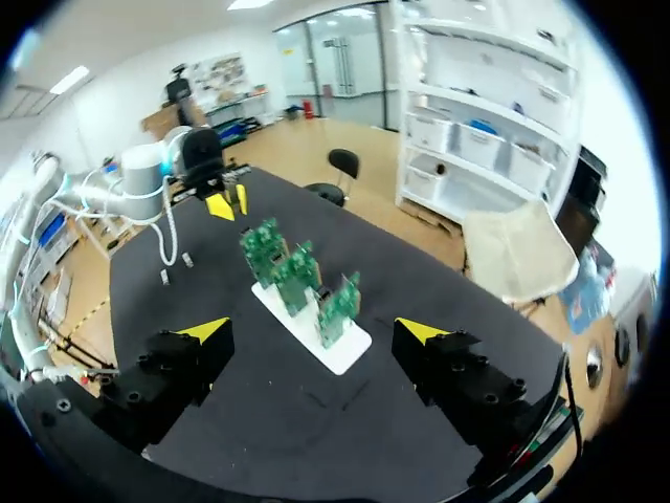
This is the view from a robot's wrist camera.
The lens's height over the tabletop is thirty-four centimetres.
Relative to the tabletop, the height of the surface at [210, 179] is twenty-one centimetres.
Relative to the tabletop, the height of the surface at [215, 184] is twenty centimetres.
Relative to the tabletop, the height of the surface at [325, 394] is zero centimetres.
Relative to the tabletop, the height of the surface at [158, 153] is twenty-six centimetres.
